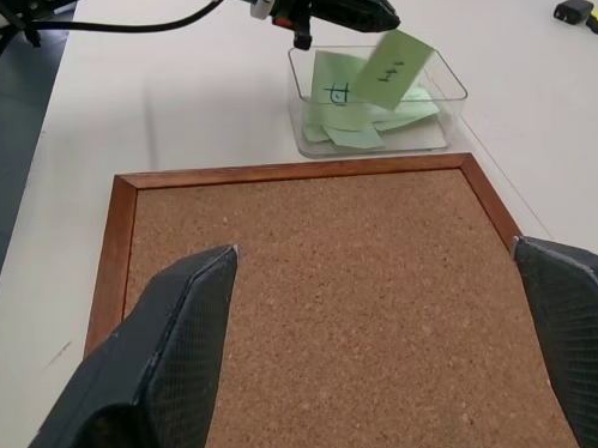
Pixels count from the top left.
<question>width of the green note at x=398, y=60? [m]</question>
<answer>Approx. 0.045 metres.</answer>
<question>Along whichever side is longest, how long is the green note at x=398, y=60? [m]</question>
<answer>Approx. 0.068 metres.</answer>
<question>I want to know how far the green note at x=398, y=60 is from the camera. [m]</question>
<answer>Approx. 0.411 metres.</answer>
